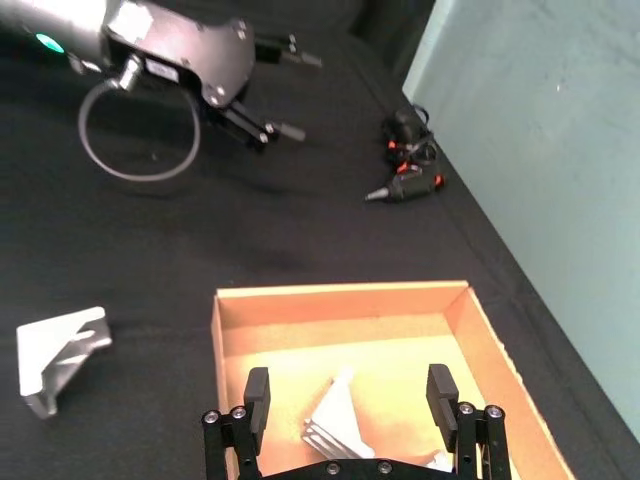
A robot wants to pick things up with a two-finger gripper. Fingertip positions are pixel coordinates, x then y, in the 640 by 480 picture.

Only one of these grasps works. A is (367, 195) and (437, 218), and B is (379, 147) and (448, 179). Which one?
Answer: B

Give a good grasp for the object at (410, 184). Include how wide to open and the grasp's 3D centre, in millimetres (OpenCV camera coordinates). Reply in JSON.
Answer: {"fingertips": [[379, 149], [449, 176]], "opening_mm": 90, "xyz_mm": [112, -91, 464]}

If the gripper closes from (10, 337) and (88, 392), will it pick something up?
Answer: Yes

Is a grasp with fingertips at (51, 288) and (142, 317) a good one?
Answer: No

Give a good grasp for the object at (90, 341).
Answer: [[15, 340], [90, 375]]

